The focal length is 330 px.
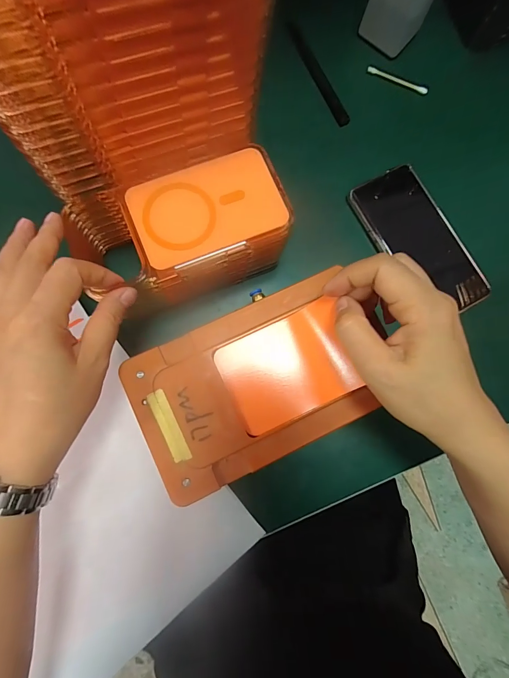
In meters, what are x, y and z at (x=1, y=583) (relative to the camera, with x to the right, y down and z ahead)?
(-0.146, 0.142, 0.191)

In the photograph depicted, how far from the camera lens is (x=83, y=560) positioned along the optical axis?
27.8cm

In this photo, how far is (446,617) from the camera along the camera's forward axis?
3.321 ft

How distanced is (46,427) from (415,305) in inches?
8.62

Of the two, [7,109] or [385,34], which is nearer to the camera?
[7,109]

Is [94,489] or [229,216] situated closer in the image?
[229,216]

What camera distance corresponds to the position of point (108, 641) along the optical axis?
0.273m

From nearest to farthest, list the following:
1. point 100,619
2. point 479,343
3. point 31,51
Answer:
point 31,51 → point 100,619 → point 479,343

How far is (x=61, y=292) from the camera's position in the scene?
0.192 metres

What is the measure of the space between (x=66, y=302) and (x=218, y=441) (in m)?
0.134

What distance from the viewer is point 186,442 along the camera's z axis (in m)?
0.235

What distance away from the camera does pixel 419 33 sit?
38.3 cm

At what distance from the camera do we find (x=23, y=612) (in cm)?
20.4

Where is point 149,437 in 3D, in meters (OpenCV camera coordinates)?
(-0.077, 0.072, 0.243)

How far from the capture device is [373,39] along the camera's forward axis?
1.183 feet

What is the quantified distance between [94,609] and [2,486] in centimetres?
17.5

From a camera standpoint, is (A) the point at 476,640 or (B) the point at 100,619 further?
(A) the point at 476,640

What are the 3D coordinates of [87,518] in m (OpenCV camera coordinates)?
(-0.142, 0.153, 0.281)

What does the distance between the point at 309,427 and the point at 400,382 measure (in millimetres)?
85

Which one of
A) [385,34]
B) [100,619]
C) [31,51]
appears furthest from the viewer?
[385,34]

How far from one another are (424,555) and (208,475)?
45.50 inches

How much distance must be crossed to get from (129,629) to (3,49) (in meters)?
0.400

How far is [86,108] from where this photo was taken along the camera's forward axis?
19.7 centimetres
